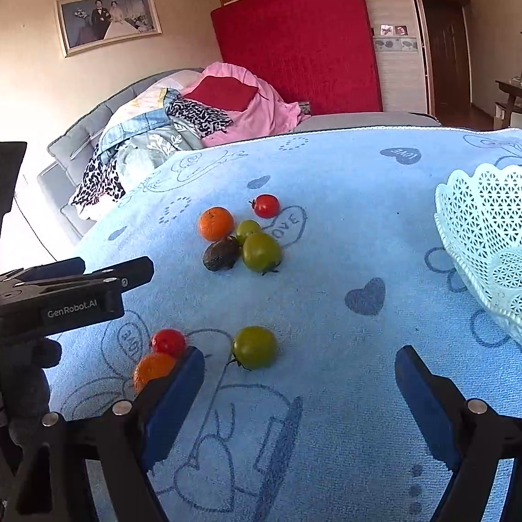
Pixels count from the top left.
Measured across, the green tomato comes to 31 mm.
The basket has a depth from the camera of 206 mm.
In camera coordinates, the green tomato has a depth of 175 mm.
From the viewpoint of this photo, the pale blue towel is 144 mm away.
